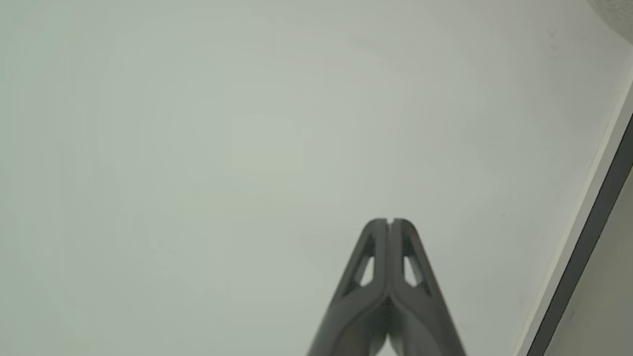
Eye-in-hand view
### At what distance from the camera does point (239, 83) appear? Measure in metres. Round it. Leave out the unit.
0.64

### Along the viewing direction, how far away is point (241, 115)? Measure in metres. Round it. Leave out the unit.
0.66

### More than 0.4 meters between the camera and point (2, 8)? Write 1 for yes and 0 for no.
1

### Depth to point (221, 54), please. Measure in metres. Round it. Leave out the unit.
0.62

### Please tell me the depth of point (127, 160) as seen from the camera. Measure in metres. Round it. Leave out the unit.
0.71

